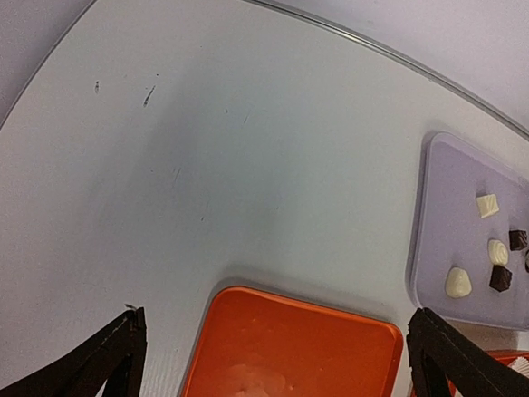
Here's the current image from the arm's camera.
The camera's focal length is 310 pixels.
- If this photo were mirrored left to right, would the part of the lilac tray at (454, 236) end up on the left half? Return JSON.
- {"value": "yes"}
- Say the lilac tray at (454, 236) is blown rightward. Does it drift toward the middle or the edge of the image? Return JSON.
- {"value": "the edge"}
